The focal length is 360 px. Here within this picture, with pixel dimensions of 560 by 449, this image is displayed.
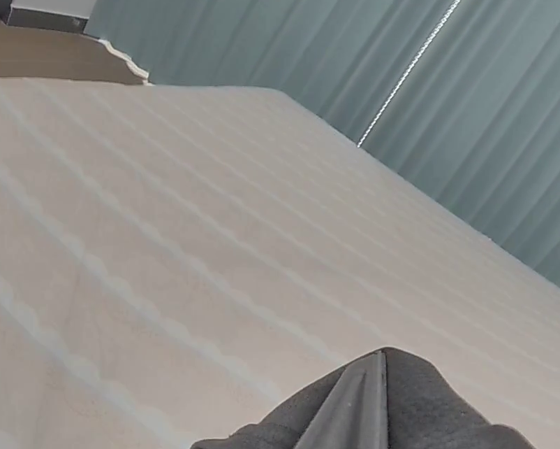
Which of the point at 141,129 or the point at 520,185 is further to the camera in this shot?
the point at 520,185

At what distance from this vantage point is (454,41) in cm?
117.4

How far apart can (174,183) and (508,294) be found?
0.74 metres

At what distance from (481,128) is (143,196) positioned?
130.0 cm

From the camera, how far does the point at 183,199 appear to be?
0.45 m

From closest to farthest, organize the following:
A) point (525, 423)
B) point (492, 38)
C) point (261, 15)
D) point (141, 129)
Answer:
1. point (525, 423)
2. point (141, 129)
3. point (492, 38)
4. point (261, 15)

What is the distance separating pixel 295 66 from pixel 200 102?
86.0 centimetres

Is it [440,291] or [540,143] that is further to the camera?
[540,143]

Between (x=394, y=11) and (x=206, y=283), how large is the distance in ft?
4.40

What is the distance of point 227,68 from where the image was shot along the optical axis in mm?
1587

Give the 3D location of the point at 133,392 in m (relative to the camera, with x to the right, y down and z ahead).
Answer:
(-0.103, 0.113, 0.241)

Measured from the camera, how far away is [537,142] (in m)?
1.17

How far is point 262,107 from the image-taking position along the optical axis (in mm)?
954

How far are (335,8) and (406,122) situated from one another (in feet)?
1.84

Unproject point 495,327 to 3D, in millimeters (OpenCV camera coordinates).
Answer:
(371, 196, 562)

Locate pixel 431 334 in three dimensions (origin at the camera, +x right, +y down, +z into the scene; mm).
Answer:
(199, 156, 461)

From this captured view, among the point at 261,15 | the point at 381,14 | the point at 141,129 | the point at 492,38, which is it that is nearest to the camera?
the point at 141,129

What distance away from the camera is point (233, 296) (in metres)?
0.36

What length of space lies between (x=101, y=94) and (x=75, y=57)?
1336mm

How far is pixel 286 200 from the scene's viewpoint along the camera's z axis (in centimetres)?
58.5

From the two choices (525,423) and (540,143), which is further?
(540,143)

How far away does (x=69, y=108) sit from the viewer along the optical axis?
0.47 metres

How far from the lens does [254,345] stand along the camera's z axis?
0.33 m
